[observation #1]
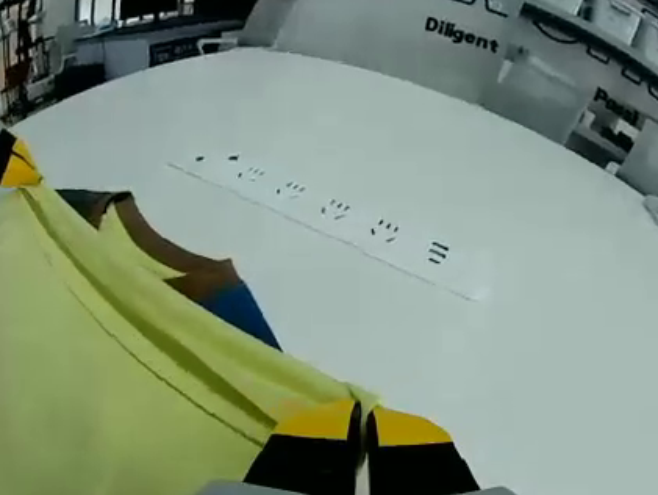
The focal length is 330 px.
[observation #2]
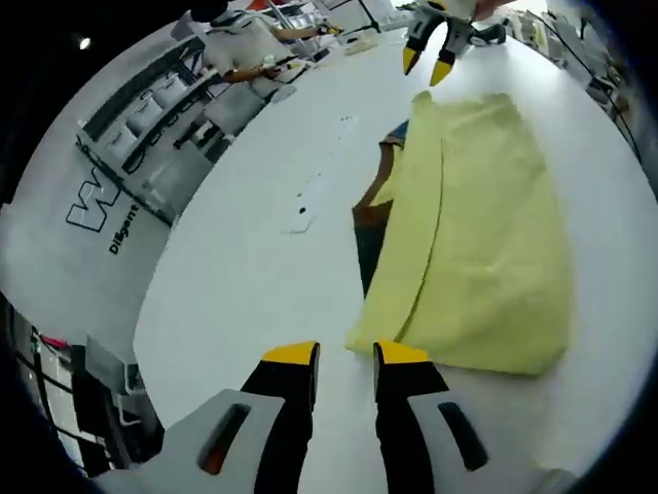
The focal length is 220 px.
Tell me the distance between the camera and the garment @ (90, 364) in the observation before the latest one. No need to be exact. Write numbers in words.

twelve centimetres

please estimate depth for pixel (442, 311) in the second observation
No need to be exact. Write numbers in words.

fourteen centimetres

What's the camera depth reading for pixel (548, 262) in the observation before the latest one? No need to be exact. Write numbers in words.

twenty-four centimetres

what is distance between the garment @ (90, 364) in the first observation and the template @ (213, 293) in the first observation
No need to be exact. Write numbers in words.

eight centimetres

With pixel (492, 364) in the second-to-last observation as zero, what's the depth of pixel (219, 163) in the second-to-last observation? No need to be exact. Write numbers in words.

twelve centimetres

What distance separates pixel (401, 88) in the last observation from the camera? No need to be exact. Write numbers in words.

thirty-five centimetres

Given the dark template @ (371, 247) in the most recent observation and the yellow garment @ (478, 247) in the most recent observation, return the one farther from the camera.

the dark template

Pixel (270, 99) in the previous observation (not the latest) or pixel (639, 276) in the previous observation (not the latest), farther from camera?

pixel (270, 99) in the previous observation (not the latest)

